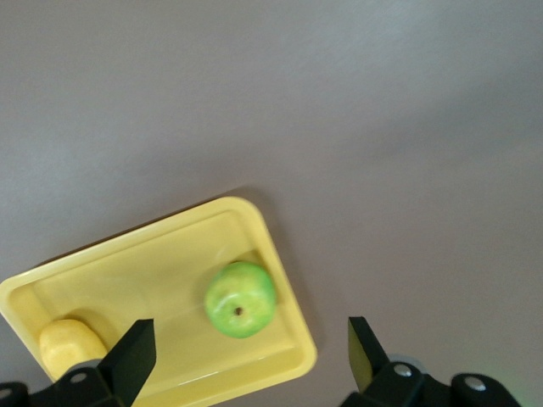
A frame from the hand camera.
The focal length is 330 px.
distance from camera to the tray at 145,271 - 15.9 inches.
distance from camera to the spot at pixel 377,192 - 15.4 inches.
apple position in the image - 240,298
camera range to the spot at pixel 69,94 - 13.6 inches.
